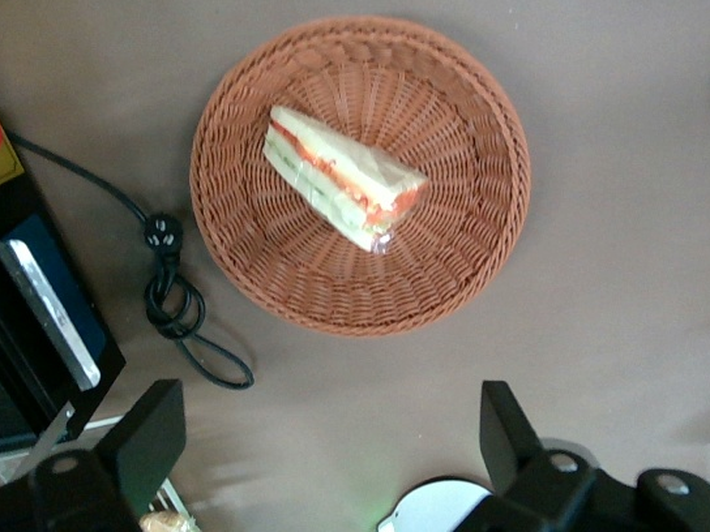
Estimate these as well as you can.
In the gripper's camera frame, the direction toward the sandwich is up.
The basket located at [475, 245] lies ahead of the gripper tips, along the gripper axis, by 32.0 cm.
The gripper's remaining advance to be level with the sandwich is 23.4 cm.
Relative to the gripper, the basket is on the right.
